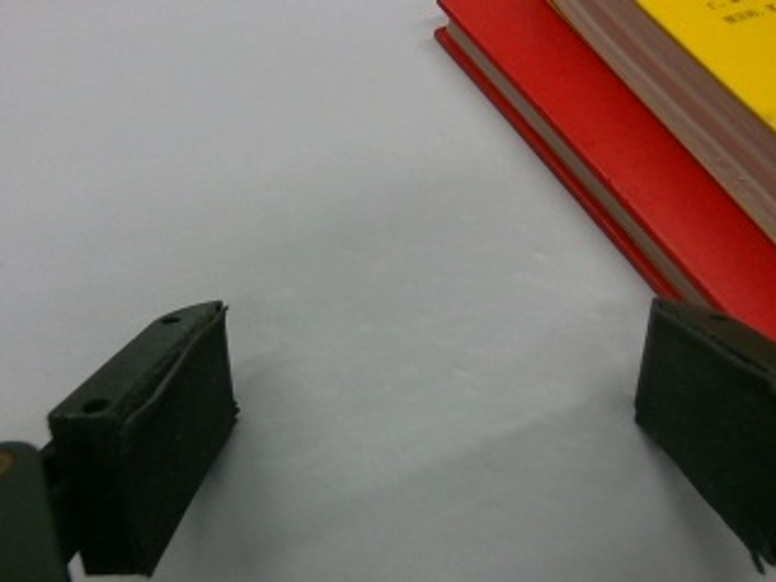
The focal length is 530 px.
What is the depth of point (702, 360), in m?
0.073
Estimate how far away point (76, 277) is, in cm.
11.8
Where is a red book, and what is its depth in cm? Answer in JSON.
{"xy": [709, 260], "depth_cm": 10.4}
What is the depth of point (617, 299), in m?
0.113
